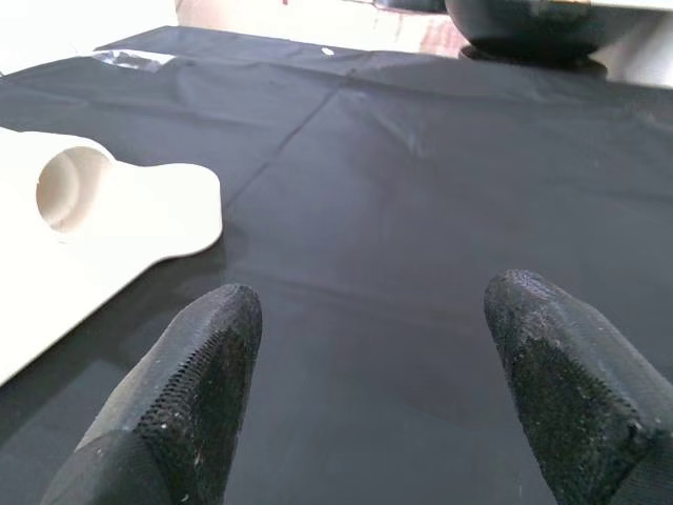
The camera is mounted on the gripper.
Input: Work out how far pixel <320, 468> is from the camera's viewpoint. Roughly is fine.
Output: Approximately 181 millimetres.
Input: Work out how far pixel <398, 229> is from the camera's viewpoint. Roughly is fine.
Output: Approximately 335 millimetres.
Input: Work out how far pixel <372, 354> is from the camera's viewpoint. Roughly is fine.
Output: Approximately 236 millimetres.
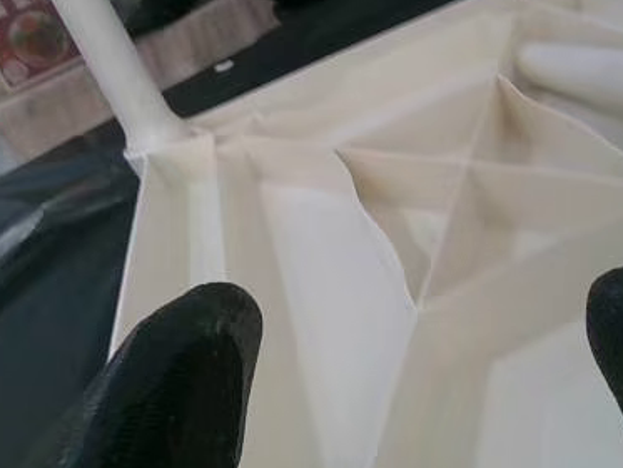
Input: Work out how far pixel <286, 229> is from the camera's viewpoint. Roughly is fine.
Output: Approximately 328 millimetres.
Input: Work out how far pixel <338, 325> is from the camera's viewpoint. Roughly is fine.
Output: Approximately 249 millimetres.
Input: Work out how far pixel <374, 122> is from the camera's viewpoint. Roughly is fine.
Output: Approximately 394 millimetres.
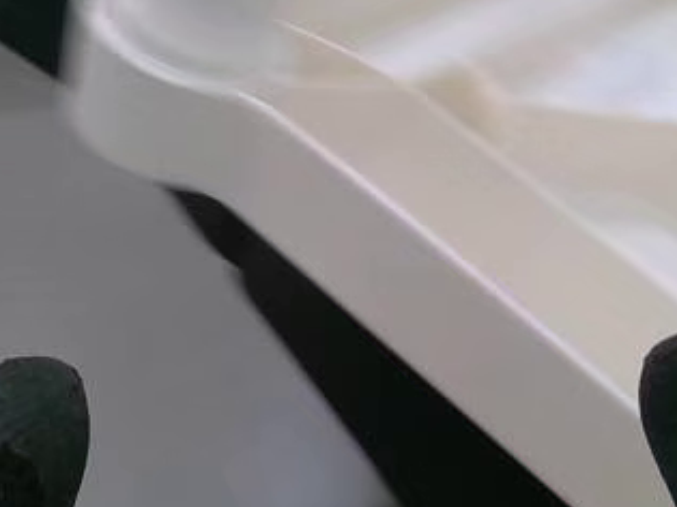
Input: Work out how far pixel <340, 61> is from the camera's viewpoint. Roughly is fine.
Output: Approximately 221 millimetres.
Input: Work out how far pixel <33, 366> is from the camera's viewpoint. Roughly is fine.
Output: Approximately 91 millimetres.
Input: Work out how far pixel <501, 353> is from the camera's viewpoint. Roughly is fine.
Output: Approximately 167 millimetres.
